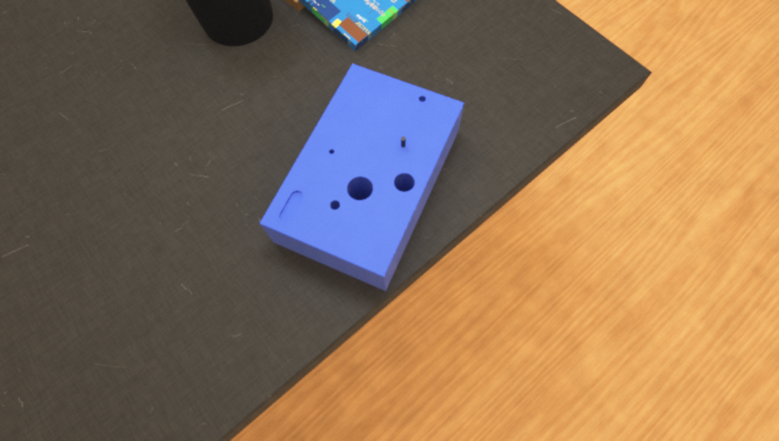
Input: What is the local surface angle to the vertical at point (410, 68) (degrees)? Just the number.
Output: 90
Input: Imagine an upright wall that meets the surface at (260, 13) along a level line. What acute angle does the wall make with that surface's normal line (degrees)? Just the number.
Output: 86
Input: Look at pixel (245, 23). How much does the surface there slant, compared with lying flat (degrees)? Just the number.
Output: 86
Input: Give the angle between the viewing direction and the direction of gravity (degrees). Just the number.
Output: 22
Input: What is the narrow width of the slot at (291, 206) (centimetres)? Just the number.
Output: 1
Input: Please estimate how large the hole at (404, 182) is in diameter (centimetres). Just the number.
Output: 2
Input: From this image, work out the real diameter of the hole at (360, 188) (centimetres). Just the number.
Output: 2
